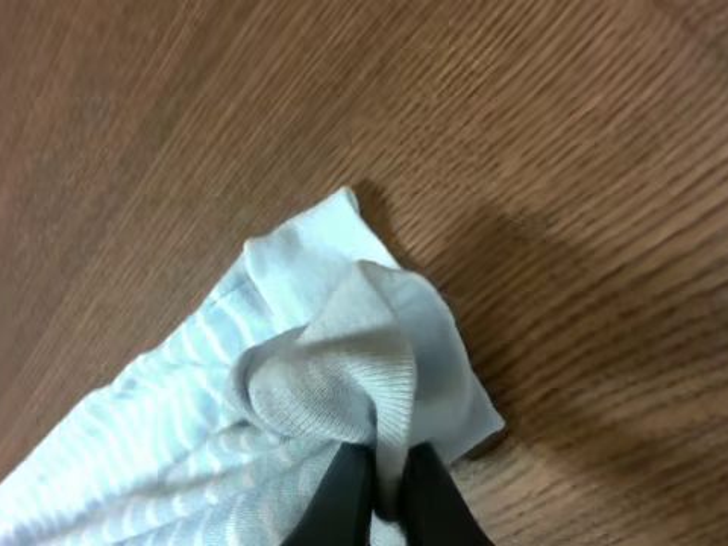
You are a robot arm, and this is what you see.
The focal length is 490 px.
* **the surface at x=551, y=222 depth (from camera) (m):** 0.102
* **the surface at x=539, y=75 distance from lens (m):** 0.102
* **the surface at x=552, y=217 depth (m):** 0.102
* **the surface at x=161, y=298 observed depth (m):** 0.170
